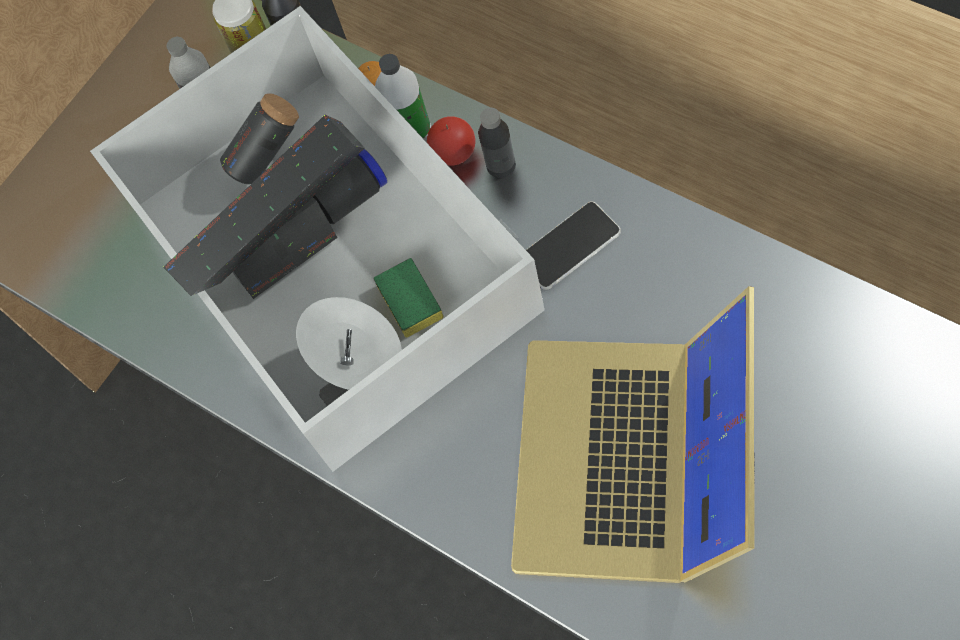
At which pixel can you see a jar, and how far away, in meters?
[351,187], 2.013 meters

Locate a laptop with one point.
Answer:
(638,455)

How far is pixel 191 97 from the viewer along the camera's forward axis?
6.634 ft

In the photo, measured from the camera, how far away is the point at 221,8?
6.939 ft

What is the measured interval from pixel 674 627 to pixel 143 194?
3.588 feet

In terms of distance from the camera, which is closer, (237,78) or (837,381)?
(837,381)

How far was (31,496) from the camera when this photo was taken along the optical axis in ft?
8.65

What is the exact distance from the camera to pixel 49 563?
101.29 inches

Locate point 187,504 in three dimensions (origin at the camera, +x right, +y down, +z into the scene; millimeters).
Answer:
(-587, 370, 2585)

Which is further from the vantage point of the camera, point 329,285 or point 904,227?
point 904,227

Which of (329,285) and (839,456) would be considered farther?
(329,285)

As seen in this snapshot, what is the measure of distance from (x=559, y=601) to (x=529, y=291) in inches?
17.40

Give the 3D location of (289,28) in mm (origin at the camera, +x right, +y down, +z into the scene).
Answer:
(-303, -464, 2050)

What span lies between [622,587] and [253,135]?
88.8 centimetres

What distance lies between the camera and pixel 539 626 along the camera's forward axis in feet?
7.85

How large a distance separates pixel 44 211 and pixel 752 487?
1.27 metres

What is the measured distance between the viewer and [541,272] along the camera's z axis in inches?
77.72

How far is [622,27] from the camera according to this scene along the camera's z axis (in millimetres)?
2287

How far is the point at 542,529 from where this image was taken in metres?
1.80
